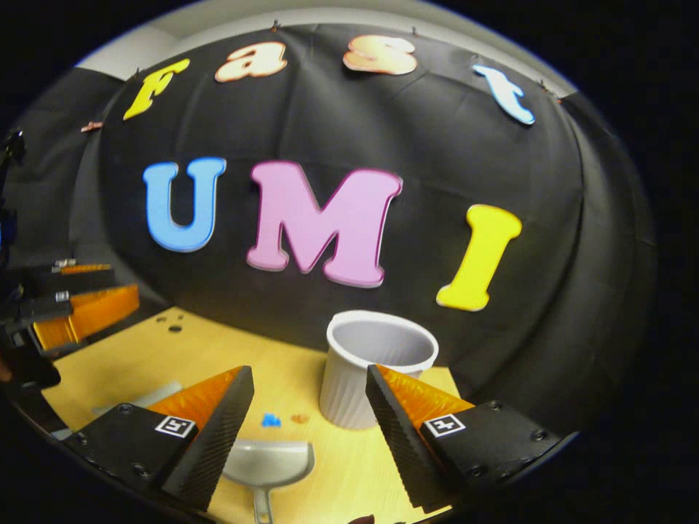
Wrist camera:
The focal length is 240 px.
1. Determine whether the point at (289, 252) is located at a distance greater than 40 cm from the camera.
yes
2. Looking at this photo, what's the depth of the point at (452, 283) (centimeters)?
51.2
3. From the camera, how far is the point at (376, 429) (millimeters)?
396
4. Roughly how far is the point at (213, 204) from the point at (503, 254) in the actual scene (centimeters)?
72.2
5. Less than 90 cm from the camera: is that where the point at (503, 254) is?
yes
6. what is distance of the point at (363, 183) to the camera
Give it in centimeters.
45.4
